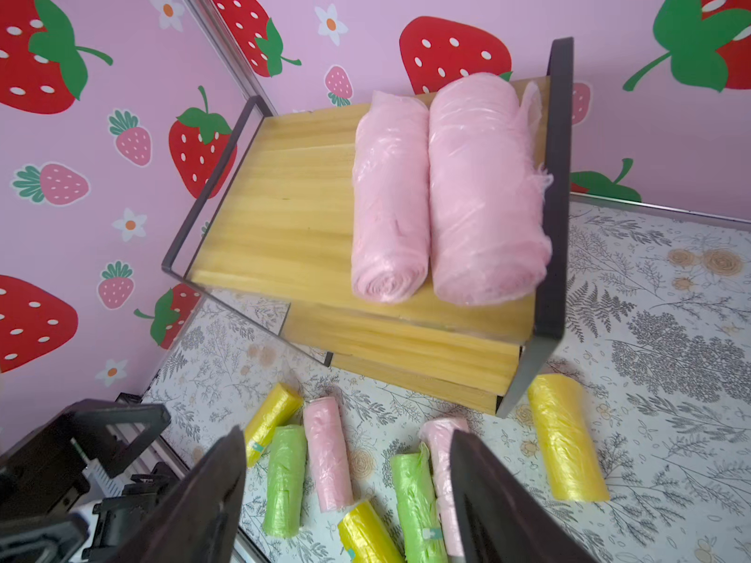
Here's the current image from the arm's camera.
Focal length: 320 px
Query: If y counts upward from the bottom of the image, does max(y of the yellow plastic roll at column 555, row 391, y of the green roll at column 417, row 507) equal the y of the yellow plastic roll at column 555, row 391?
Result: yes
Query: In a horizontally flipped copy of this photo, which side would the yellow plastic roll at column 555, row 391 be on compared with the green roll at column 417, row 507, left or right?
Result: left
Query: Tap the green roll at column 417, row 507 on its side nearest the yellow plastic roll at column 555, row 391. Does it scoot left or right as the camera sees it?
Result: left
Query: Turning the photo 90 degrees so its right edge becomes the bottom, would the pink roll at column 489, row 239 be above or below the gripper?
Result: below
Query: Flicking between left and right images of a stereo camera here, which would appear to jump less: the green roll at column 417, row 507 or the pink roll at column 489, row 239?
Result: the green roll
